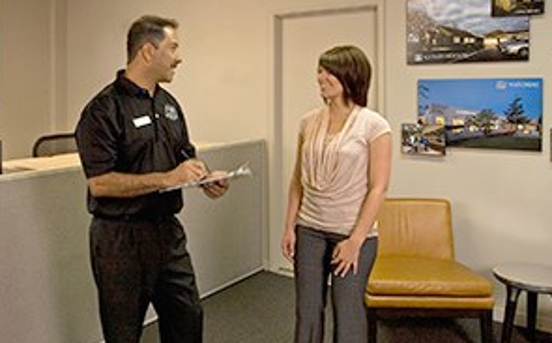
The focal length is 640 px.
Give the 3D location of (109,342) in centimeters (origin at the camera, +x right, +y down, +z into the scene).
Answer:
(-62, 63, 232)

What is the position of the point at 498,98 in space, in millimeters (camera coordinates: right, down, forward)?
(1295, -432, 3901)

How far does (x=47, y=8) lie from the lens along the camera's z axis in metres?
5.88

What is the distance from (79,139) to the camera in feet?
7.32

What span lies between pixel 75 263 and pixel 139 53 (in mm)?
1375

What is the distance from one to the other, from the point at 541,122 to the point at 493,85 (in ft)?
1.13

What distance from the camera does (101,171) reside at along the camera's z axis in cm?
220

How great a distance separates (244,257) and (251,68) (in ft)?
4.70

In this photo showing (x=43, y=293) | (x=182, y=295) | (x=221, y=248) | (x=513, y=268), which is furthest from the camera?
(x=221, y=248)

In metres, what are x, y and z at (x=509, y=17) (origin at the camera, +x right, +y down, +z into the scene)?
(1.34, -0.89, 3.83)

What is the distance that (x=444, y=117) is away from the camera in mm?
4076

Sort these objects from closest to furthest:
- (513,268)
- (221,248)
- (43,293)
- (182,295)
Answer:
(182,295) < (43,293) < (513,268) < (221,248)

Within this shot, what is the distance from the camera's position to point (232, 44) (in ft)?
16.2

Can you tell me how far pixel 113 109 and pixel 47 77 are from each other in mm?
4094

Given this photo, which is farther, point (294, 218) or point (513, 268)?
point (513, 268)

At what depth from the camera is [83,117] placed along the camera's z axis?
7.39ft

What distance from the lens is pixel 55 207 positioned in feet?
10.0

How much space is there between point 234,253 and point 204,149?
0.87 m

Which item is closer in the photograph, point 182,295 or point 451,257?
point 182,295

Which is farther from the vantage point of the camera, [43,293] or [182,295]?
[43,293]

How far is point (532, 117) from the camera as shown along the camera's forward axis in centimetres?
382

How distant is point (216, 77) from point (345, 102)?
2.66 metres

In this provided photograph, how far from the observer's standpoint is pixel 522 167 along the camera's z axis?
3876mm
